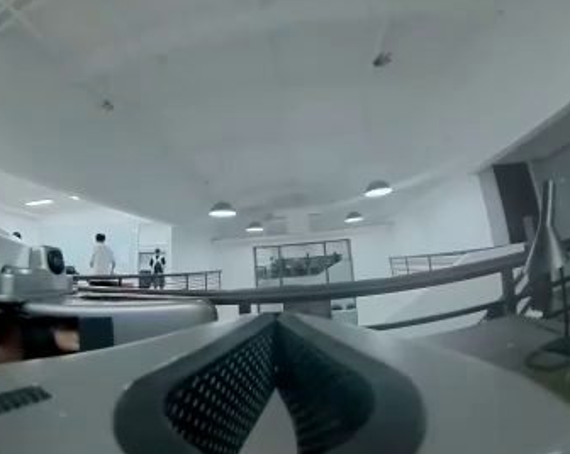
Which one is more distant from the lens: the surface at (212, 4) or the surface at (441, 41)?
The surface at (441, 41)
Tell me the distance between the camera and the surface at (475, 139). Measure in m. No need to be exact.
3.2 meters
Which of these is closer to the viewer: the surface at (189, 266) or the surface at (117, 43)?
The surface at (117, 43)
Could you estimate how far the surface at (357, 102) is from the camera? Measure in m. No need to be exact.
4.0 meters
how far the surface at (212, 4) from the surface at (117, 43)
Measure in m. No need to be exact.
1.3 meters
